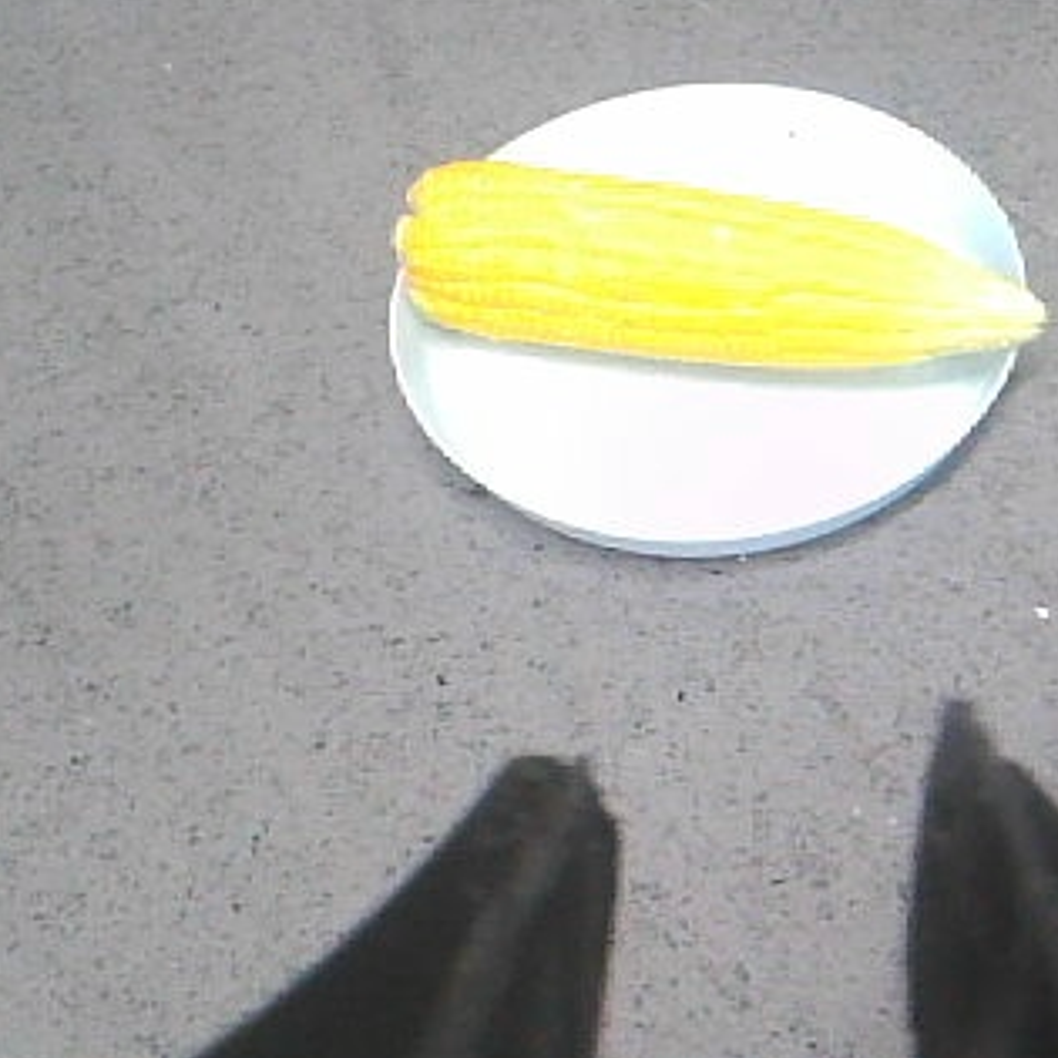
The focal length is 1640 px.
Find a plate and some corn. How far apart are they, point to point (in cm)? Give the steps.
Plate: pixel (639, 455), depth ≈ 45.8 cm
Corn: pixel (518, 253), depth ≈ 45.1 cm
Difference in the image plane ≈ 6.4 cm
Depth difference = 45.8 − 45.1 = 0.7 cm
Straight-line distance = √(difference in the image plane² + depth difference²) = √(6.4² + 0.7²) = 6.4 cm
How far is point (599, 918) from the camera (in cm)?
11.6
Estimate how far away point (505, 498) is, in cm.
43.0
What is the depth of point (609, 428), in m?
0.465
